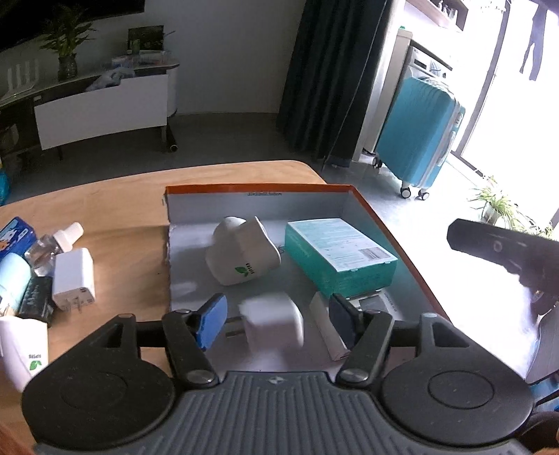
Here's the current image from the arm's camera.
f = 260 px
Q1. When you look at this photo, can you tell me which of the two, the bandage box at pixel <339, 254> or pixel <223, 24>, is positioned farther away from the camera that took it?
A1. Pixel <223, 24>.

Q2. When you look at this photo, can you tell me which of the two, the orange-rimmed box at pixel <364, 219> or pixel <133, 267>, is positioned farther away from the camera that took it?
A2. The orange-rimmed box at pixel <364, 219>.

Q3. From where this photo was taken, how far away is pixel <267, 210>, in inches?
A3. 11.5in, roughly.

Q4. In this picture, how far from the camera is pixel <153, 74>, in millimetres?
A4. It's 806mm away.

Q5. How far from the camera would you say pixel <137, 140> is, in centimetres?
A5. Close to 113.9cm.

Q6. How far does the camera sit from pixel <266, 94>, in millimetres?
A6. Maybe 1423mm.

